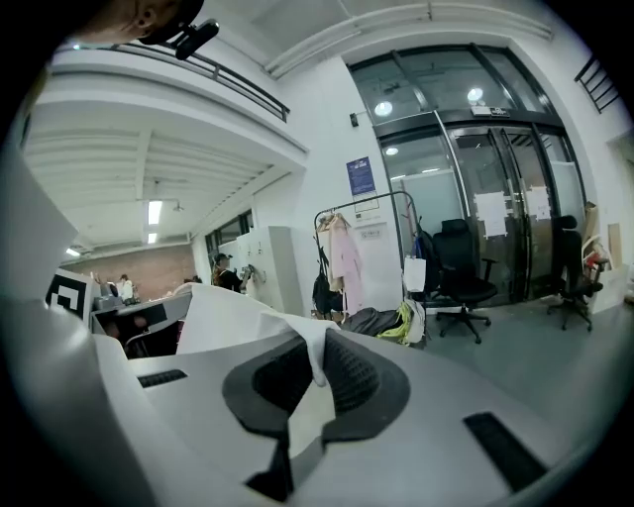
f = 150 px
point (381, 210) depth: 64.7 inches
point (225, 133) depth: 40.0 inches
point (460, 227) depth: 51.9 inches
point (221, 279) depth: 72.7 inches
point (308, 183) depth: 82.0 inches
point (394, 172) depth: 71.5 inches
